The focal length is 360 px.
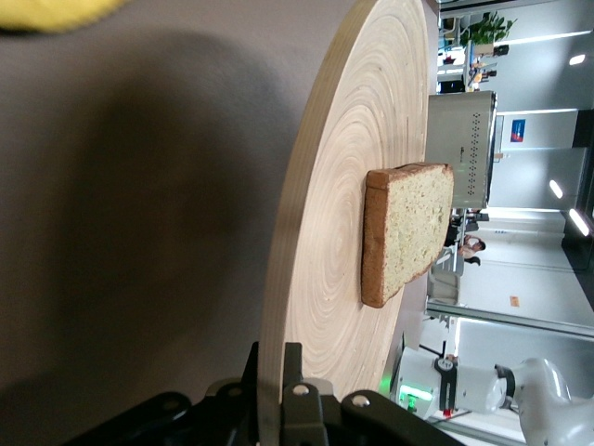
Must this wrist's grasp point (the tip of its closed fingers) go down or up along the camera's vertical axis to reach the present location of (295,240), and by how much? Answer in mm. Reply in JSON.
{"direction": "up", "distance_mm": 58}

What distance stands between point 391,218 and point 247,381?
0.514 ft

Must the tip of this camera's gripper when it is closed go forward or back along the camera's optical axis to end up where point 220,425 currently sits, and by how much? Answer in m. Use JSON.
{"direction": "back", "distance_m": 0.070}

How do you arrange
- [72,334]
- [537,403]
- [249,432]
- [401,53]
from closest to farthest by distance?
[249,432]
[72,334]
[401,53]
[537,403]

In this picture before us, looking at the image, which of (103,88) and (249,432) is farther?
(103,88)

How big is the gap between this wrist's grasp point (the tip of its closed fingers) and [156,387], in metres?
0.075

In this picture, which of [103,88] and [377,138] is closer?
[103,88]

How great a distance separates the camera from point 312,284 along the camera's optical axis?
192 millimetres

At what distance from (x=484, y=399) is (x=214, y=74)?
37.18 inches

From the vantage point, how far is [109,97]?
0.506 ft

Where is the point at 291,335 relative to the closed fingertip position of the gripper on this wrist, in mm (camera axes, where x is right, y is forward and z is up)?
(6, 12, 9)

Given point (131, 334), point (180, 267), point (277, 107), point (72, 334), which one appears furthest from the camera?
point (277, 107)

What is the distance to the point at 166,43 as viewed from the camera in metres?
0.181

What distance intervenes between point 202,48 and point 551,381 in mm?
1005

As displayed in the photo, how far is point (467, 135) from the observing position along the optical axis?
726mm

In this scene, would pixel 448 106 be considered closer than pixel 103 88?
No

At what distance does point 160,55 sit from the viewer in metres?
0.178

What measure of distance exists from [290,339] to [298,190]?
0.315 ft

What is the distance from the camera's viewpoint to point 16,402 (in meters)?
0.130

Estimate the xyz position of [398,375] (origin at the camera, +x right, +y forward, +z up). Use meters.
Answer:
(0.256, 0.928, -0.385)

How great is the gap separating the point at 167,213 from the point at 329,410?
0.420 ft

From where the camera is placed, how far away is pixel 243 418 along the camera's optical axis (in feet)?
0.343

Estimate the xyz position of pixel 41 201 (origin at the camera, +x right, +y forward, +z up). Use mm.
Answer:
(-96, 133, 10)

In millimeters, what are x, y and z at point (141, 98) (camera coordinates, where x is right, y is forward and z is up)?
(-75, 169, 61)

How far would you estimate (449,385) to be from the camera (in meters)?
0.883

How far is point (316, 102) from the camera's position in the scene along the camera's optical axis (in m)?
0.115

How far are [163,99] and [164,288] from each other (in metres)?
0.098
